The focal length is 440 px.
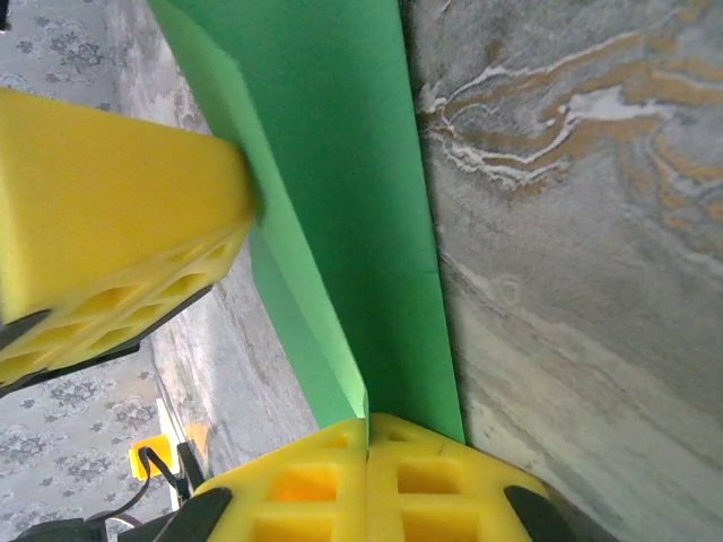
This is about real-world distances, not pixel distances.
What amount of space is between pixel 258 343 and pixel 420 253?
0.117 m

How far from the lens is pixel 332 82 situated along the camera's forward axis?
7.4 cm

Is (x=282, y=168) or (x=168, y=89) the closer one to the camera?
(x=282, y=168)

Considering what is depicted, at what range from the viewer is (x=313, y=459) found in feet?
0.237

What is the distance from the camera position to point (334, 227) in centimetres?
7.8

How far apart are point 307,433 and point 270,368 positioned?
3.2cm

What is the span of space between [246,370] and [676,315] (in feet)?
0.581

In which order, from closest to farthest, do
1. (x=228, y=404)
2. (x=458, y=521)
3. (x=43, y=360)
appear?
(x=458, y=521) → (x=43, y=360) → (x=228, y=404)

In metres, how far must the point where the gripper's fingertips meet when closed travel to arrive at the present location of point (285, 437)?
0.083

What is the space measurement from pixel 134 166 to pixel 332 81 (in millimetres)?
35

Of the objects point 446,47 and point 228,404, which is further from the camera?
point 228,404

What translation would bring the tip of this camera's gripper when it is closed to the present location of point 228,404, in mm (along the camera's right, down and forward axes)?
(-75, 38, 148)

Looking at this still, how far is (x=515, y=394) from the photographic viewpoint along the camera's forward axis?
2.68 inches

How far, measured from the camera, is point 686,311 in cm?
4.6

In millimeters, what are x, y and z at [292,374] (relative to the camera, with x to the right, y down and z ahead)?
(-24, 35, 150)

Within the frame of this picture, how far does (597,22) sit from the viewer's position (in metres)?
0.050

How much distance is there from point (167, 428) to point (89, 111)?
58.5 centimetres

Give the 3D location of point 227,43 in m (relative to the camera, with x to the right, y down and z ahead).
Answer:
(-0.022, -0.038, 0.072)

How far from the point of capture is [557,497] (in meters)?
0.064

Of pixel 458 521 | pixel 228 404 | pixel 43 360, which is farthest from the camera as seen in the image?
pixel 228 404

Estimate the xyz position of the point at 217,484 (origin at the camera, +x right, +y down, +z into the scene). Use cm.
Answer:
(-2.2, 3.2, 6.5)

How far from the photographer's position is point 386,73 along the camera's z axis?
7.4 cm

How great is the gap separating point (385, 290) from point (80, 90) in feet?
1.828

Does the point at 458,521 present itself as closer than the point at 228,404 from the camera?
Yes

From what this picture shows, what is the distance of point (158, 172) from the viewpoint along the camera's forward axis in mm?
71

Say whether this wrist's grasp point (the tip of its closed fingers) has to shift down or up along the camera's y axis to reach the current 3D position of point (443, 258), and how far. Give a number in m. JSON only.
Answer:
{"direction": "up", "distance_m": 0.038}

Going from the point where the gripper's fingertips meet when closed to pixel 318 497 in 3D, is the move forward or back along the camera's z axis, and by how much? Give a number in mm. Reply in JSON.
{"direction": "back", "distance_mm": 21}
